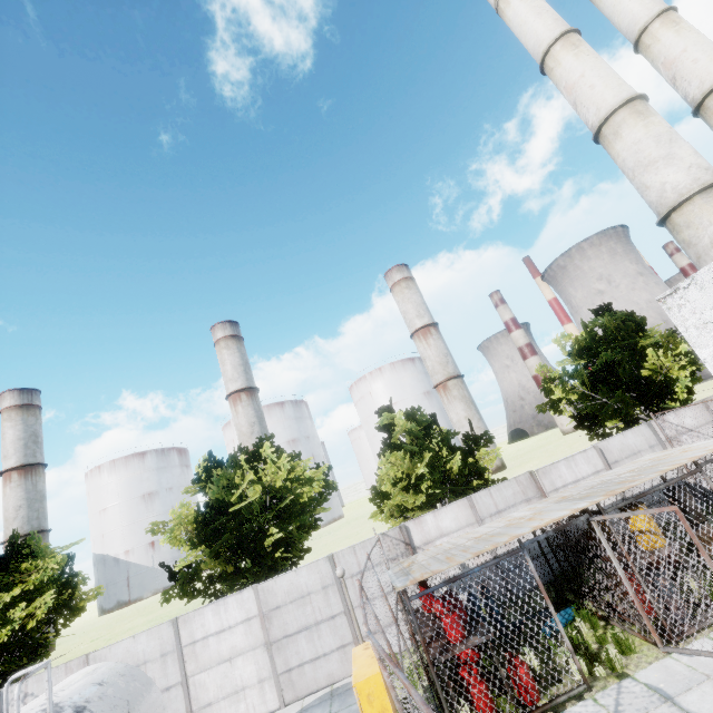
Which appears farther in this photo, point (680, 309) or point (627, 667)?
point (680, 309)

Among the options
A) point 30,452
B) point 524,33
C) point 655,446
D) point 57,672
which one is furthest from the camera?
point 30,452

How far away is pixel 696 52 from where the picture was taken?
20.5 metres

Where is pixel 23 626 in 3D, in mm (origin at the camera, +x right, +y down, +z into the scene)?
(-13438, 10917, 14406)

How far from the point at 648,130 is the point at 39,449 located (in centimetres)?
8664

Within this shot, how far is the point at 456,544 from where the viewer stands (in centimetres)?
1073

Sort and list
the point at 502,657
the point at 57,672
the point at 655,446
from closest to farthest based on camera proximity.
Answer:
the point at 502,657, the point at 57,672, the point at 655,446

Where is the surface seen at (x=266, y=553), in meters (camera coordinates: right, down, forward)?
(-4.00, 8.76, 15.88)

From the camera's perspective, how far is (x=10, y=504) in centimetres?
5622

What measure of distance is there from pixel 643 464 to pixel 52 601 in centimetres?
2264

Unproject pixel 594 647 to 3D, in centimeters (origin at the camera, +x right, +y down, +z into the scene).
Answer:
(595, 729, 892)

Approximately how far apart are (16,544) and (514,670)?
1899cm

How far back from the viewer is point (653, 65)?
74.0 ft

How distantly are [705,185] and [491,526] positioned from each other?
1823 centimetres

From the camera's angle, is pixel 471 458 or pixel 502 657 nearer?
pixel 502 657

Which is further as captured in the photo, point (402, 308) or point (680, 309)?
point (402, 308)

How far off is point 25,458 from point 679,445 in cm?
8281

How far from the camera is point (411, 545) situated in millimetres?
13586

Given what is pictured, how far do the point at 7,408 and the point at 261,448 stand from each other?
69.2 metres

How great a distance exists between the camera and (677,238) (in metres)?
17.7

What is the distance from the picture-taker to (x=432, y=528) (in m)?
13.8

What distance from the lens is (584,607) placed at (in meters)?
9.84

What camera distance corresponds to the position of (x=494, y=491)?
1433 centimetres
